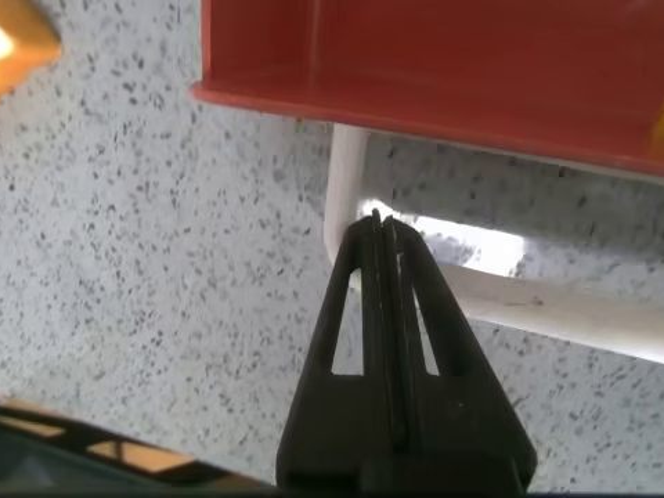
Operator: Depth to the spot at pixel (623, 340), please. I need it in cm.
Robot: 15 cm
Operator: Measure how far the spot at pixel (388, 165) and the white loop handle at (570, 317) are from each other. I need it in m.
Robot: 0.08 m
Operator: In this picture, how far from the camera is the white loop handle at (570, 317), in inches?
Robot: 6 in
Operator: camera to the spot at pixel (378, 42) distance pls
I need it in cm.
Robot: 13 cm
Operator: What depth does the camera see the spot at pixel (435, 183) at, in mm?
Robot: 150 mm
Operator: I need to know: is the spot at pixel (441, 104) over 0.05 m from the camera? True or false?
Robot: True
